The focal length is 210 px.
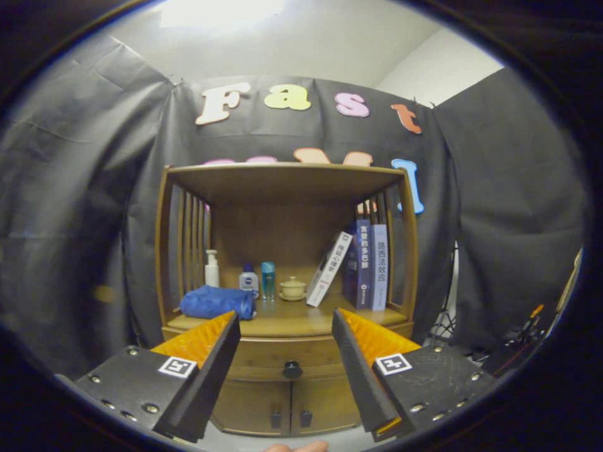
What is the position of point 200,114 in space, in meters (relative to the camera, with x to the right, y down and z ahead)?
(-0.536, -0.709, 0.866)

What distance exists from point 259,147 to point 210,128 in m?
0.309

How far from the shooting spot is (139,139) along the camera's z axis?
0.606 m

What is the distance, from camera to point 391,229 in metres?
0.516

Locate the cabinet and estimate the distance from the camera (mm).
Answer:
[283,273], 707 mm

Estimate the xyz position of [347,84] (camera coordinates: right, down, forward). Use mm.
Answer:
(355, -1179, 1121)

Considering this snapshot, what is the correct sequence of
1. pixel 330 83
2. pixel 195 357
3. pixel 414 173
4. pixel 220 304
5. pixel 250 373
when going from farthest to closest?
pixel 330 83
pixel 414 173
pixel 220 304
pixel 250 373
pixel 195 357

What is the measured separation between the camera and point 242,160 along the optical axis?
843mm

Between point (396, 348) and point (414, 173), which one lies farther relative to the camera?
point (414, 173)

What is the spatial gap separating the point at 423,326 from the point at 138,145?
1760 millimetres

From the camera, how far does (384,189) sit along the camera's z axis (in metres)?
0.557

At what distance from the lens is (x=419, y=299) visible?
2.821ft

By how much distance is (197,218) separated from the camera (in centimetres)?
56.6

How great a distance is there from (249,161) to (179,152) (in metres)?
0.337

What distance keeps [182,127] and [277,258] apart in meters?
0.862

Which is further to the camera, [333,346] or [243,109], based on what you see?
[243,109]

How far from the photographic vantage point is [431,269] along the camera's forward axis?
876 millimetres

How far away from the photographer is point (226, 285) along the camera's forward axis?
67.3cm
